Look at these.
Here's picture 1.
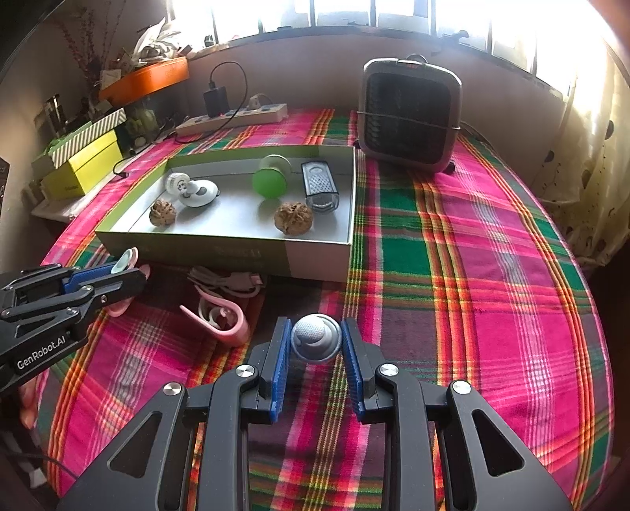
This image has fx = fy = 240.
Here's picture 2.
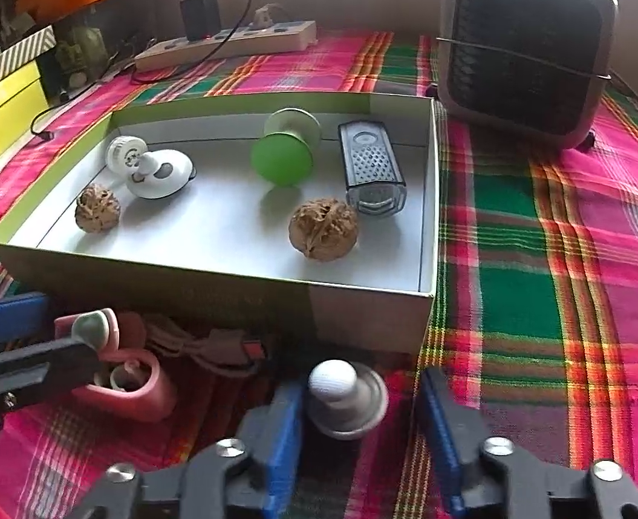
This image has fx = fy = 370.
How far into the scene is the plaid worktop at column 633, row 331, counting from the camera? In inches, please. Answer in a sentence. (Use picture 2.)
The plaid worktop at column 633, row 331 appears at a camera distance of 5 inches.

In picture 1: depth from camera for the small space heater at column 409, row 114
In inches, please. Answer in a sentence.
Looking through the camera, the small space heater at column 409, row 114 is about 8 inches away.

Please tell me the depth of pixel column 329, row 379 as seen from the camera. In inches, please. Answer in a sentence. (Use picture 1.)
The z-distance from the camera to pixel column 329, row 379 is 5 inches.

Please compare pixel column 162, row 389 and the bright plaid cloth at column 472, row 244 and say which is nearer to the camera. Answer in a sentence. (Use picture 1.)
Between pixel column 162, row 389 and the bright plaid cloth at column 472, row 244, the lens is nearest to pixel column 162, row 389.

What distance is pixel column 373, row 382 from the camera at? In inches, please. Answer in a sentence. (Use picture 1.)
The distance from the camera to pixel column 373, row 382 is 3 inches.

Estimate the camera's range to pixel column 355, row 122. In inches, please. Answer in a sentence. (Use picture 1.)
Pixel column 355, row 122 lies at roughly 16 inches from the camera.

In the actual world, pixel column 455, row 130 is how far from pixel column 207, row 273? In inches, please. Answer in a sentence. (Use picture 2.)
Pixel column 455, row 130 and pixel column 207, row 273 sit about 8 inches from each other.

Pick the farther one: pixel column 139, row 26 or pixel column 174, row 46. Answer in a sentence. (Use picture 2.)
Between pixel column 139, row 26 and pixel column 174, row 46, the more distant from the lens is pixel column 139, row 26.

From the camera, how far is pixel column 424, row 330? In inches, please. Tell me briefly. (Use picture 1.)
Pixel column 424, row 330 is at a depth of 5 inches.

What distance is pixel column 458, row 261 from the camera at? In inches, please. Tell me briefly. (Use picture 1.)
Pixel column 458, row 261 sits 6 inches from the camera.

